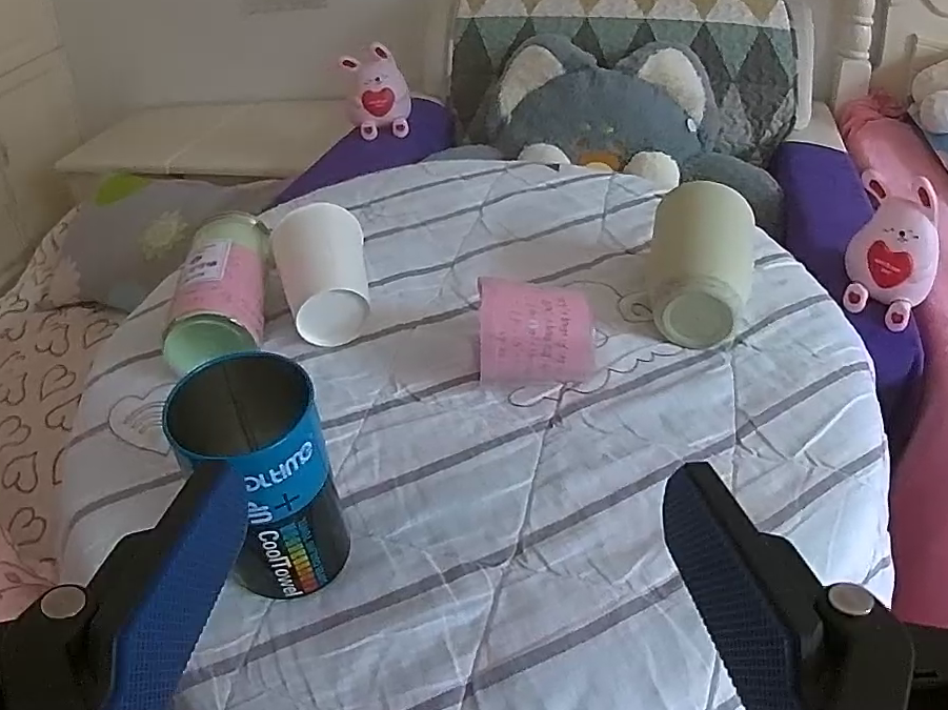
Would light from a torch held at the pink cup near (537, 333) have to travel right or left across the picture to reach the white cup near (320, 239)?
left
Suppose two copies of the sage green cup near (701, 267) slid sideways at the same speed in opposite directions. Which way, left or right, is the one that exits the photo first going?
right
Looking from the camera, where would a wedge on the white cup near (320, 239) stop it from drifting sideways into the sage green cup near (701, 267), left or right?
right
